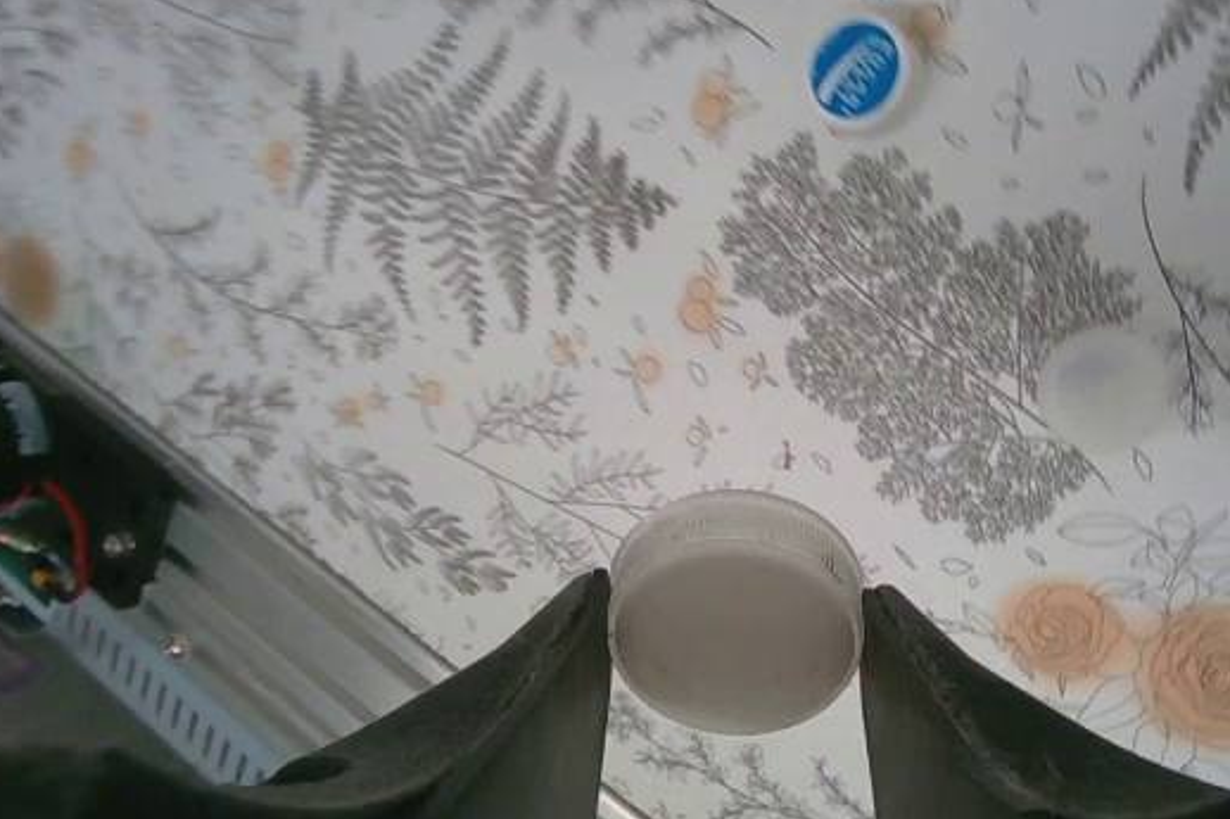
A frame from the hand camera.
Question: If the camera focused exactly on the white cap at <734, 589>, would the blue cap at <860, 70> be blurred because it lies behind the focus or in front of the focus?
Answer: Behind the focus.

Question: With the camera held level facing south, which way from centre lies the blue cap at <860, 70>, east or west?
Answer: West.

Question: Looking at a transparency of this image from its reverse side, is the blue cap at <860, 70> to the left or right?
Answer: Left.

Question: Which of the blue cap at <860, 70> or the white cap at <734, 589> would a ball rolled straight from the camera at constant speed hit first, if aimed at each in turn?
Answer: The white cap.

